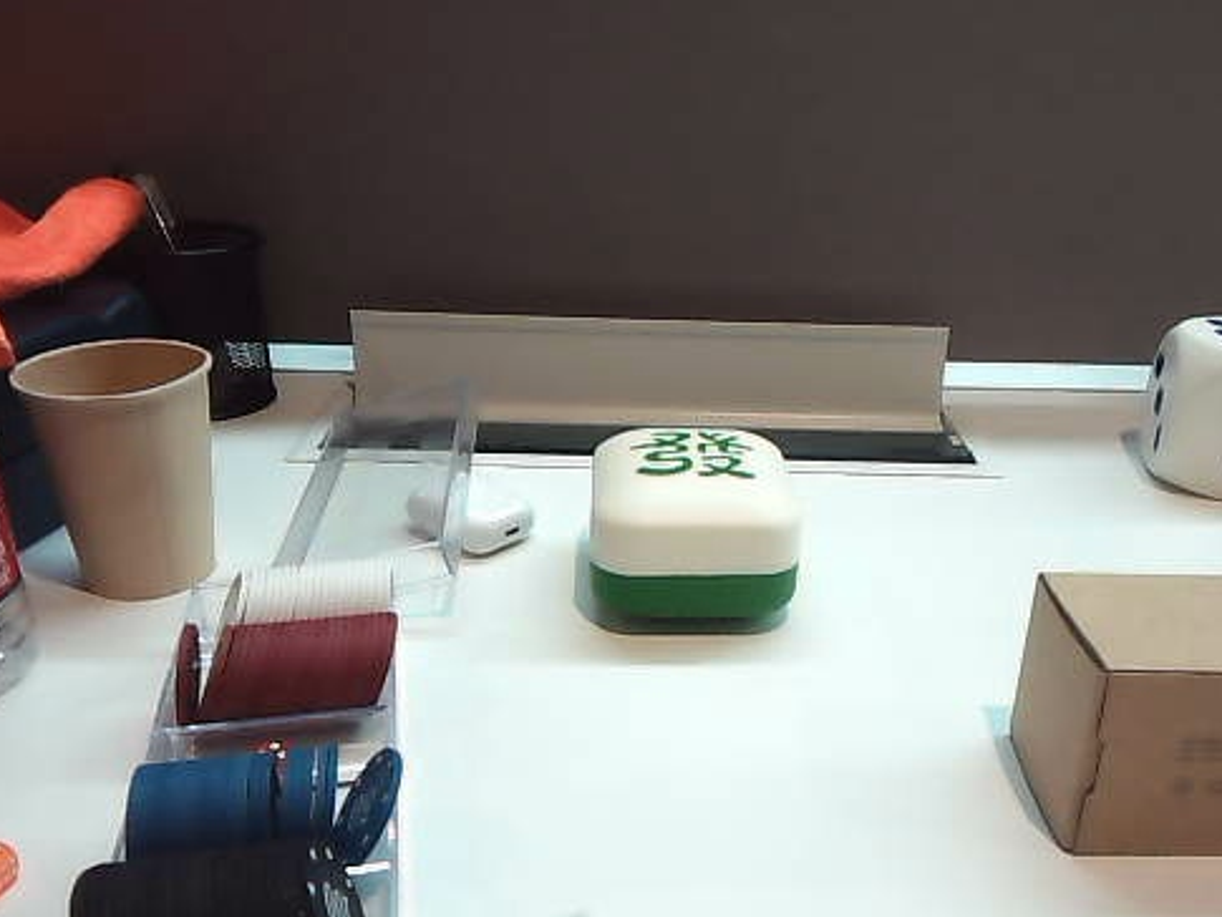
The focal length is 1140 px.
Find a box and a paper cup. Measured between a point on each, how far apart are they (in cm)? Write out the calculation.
Box: pixel (1200, 714), depth ≈ 33.8 cm
Paper cup: pixel (119, 411), depth ≈ 43.6 cm
Difference across the image ≈ 38.0 cm
Depth difference = 43.6 − 33.8 = 9.8 cm
Straight-line distance = √(difference across the image² + depth difference²) = √(38.0² + 9.8²) = 39.2 cm
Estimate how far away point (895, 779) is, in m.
0.389
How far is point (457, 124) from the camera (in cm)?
67.2
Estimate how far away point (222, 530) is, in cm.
54.3
